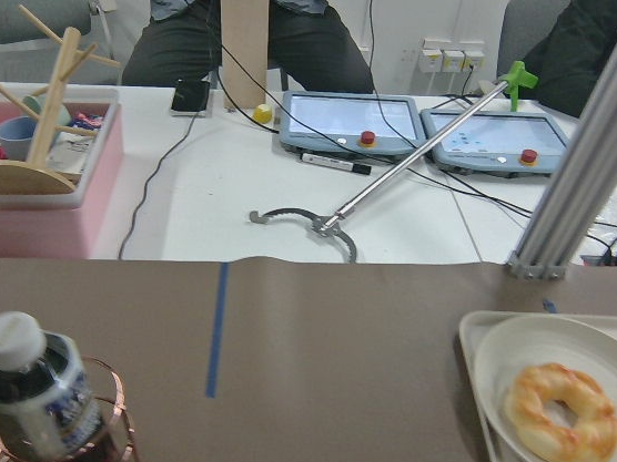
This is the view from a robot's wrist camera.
<question>Could you estimate how far the spot at pixel x=564, y=26 is from the camera in mm? A rough figure will do. Tell me briefly.</question>
<answer>Maybe 1295mm.</answer>
<question>How far does the spot at pixel x=307, y=429 lie from the point of view of this shot in mm? A rough figure will do. Answer in a sentence.</question>
<answer>The spot at pixel x=307, y=429 sits about 486mm away.</answer>
<question>Which object, the spot at pixel x=63, y=115 or the spot at pixel x=230, y=157, has more distance to the camera? Answer in a sentence.</question>
<answer>That's the spot at pixel x=230, y=157.</answer>
